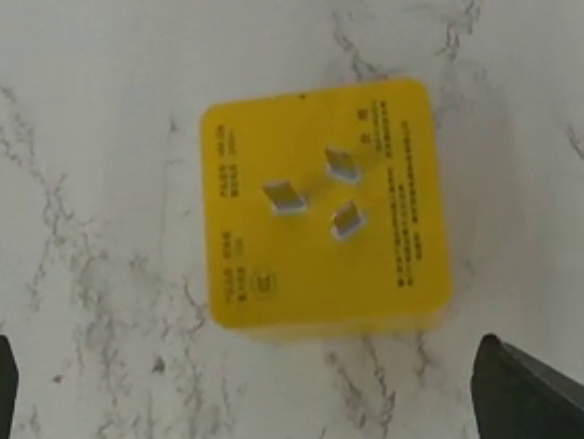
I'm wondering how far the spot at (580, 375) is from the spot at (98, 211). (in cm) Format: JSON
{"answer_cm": 16.5}
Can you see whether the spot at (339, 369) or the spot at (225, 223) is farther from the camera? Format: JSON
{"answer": "spot at (339, 369)"}
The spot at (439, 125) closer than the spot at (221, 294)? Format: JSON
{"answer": false}
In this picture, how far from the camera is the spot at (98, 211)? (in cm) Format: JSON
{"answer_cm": 28.3}
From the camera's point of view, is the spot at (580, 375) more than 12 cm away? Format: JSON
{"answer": true}
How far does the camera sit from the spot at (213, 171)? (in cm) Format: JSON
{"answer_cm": 21.1}
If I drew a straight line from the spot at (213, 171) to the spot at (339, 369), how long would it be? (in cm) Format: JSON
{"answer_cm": 8.1}
